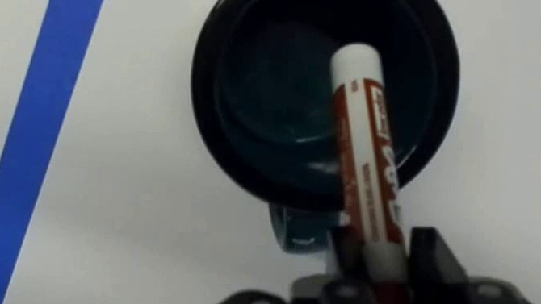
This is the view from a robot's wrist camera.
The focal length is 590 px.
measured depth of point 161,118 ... 31.1 cm.
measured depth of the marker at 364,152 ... 18.8 cm.
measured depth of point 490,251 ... 34.9 cm.
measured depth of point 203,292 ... 33.6 cm.
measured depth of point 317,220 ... 25.5 cm.
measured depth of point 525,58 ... 32.4 cm.
